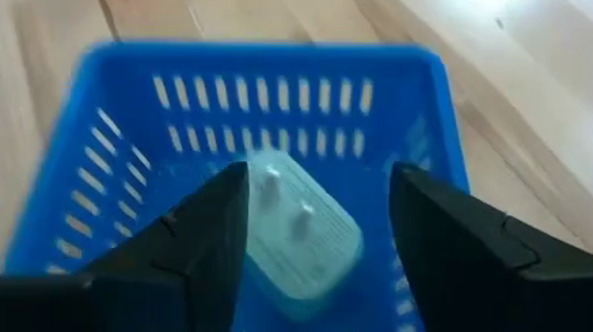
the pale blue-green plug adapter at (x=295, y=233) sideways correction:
8 mm to the left
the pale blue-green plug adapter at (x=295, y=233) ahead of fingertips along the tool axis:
7 mm
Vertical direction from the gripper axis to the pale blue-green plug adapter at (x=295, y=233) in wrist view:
down
